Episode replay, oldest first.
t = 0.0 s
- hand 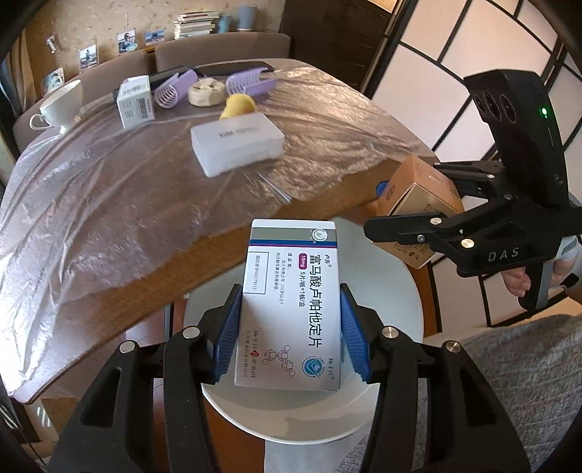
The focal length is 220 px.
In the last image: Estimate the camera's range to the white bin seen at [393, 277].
about 0.265 m
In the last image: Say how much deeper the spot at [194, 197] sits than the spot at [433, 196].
about 0.047 m
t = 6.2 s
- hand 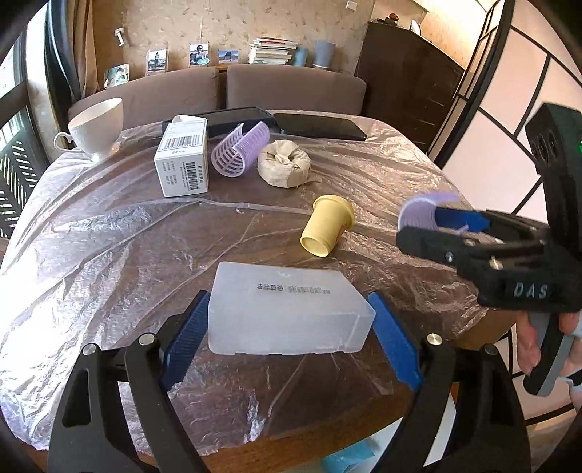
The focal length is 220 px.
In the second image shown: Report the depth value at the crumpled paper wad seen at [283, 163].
about 0.198 m
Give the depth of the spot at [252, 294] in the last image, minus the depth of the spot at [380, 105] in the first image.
-0.879 m
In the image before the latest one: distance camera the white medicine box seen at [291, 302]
about 0.104 m
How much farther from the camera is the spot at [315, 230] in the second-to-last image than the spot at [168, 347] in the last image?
0.059 m
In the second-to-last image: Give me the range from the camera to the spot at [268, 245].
about 0.119 m
